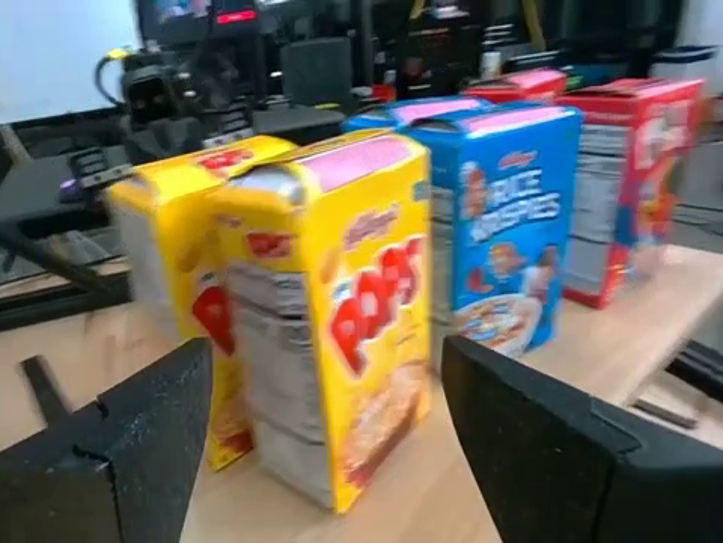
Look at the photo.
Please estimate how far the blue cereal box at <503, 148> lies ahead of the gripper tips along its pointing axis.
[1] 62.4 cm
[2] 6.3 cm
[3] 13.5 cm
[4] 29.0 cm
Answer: 3
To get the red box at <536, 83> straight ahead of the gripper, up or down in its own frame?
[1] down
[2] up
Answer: 2
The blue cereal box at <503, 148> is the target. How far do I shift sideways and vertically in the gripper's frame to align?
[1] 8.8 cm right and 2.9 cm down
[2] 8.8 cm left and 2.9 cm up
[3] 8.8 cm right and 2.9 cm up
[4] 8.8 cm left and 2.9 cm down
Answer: 3
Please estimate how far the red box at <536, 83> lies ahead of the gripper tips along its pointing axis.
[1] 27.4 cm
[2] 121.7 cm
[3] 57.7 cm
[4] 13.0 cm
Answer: 1
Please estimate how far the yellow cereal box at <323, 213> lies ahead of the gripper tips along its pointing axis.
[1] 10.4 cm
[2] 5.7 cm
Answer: 2
